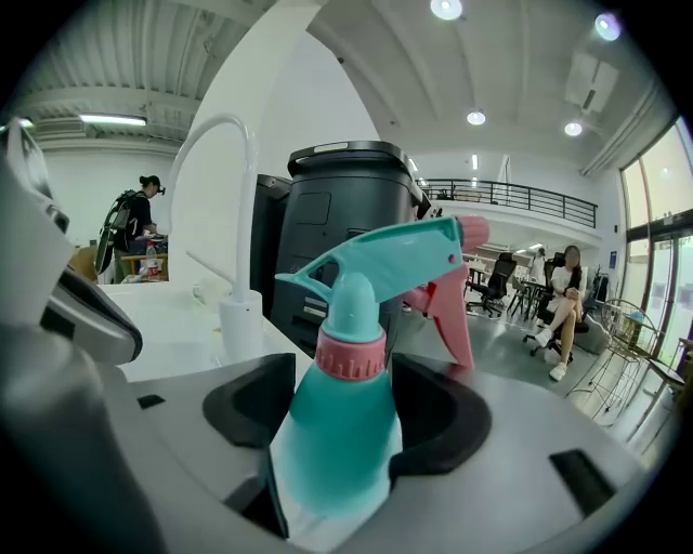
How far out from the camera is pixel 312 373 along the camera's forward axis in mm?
69

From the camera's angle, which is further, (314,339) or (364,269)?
(314,339)

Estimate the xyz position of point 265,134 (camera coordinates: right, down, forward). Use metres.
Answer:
(-0.651, -1.152, 1.020)

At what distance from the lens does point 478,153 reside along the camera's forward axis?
10.833 ft

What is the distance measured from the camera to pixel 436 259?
62mm

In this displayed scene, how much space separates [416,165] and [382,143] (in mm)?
5838

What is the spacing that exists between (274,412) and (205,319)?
0.347 metres

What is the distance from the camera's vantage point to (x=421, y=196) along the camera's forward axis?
0.593 meters

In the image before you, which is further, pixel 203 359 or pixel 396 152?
pixel 396 152

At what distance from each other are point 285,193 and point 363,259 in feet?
3.308

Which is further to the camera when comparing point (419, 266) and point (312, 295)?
point (312, 295)

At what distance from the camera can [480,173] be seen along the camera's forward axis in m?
3.698

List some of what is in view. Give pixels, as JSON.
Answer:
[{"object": "teal spray bottle", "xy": [334, 434]}]

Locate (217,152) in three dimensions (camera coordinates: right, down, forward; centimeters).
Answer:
(-42.3, -40.6, 38.0)

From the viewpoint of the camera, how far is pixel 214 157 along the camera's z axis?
1.250 ft

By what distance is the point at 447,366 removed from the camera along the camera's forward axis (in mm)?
60

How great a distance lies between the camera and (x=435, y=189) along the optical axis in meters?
4.525
